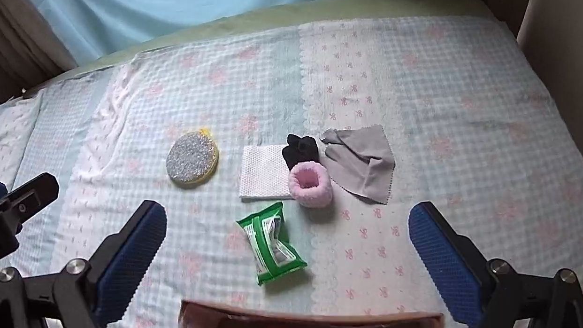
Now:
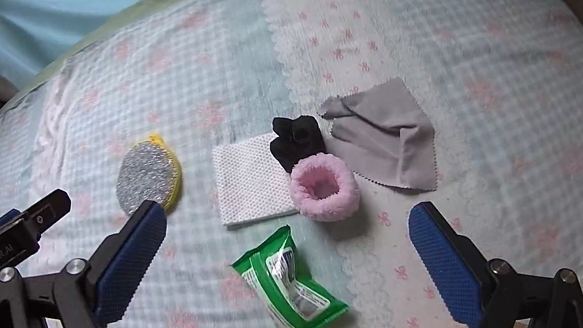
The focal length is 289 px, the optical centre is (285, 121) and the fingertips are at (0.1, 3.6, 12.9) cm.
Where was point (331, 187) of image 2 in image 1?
[314, 183]
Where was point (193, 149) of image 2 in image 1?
[230, 144]
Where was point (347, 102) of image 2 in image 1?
[340, 134]
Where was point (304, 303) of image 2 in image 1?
[279, 254]
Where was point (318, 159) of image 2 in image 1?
[310, 164]
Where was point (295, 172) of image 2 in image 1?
[293, 169]
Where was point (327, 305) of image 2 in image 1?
[293, 259]
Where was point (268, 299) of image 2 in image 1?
[257, 245]
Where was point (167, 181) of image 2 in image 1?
[207, 161]
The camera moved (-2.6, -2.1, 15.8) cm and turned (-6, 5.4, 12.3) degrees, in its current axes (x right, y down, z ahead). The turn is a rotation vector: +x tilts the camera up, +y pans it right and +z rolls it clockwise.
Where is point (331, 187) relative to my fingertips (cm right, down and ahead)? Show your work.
In image 1: (314, 183)
Lens distortion: small
Corrected for the turn = (314, 183) rotated by (6, -5.4, -12.3) degrees = (296, 147)
Disparity in y = 147 - 187 = -40 px
Pixels from centre = 147 - 121 = 26 px
Depth = (focal length * move down - pixels from centre * move ahead) / disparity = (289 * (-2.1) - 26 * 15.8) / (-40) = (-606.9 - 410.8) / (-40) = -1017.7 / (-40) = 25.4 cm
Right of the camera ~ 4.2 cm
Down from the camera ~ 6.0 cm
Offset = (right, down, depth) - fingertips = (4.2, 6.0, 25.4) - (0.1, 3.6, 12.9) = (4.1, 2.4, 12.5) cm
Between the fingers? no
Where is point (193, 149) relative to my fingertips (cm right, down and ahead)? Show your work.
In image 1: (230, 144)
Lens distortion: small
Corrected for the turn = (230, 144) rotated by (6, -5.4, -12.3) degrees = (205, 128)
Disparity in y = 128 - 149 = -21 px
Pixels from centre = 128 - 121 = 7 px
Depth = (focal length * move down - pixels from centre * move ahead) / disparity = (289 * (-2.1) - 7 * 15.8) / (-21) = (-606.9 - 110.6) / (-21) = -717.5 / (-21) = 34.2 cm
Right of the camera ~ -11.4 cm
Down from the camera ~ 3.4 cm
Offset = (right, down, depth) - fingertips = (-11.4, 3.4, 34.2) - (0.1, 3.6, 12.9) = (-11.5, -0.2, 21.3) cm
Between the fingers? no
